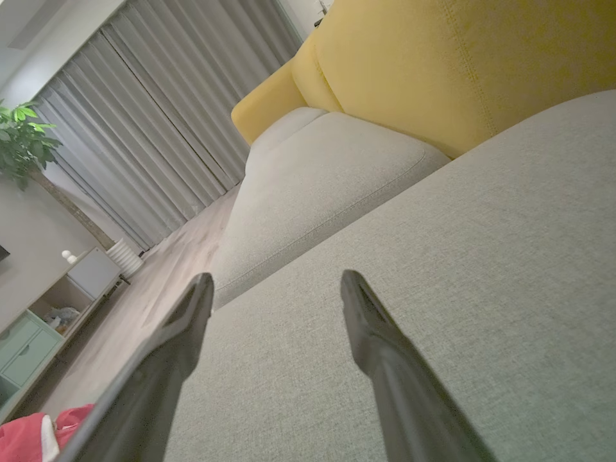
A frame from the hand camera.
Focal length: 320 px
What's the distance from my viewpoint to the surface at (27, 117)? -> 2691 mm
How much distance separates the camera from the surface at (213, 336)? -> 387 mm
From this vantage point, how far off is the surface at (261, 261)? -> 622 mm
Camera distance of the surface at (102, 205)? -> 3560 mm
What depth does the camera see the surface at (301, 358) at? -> 266 mm
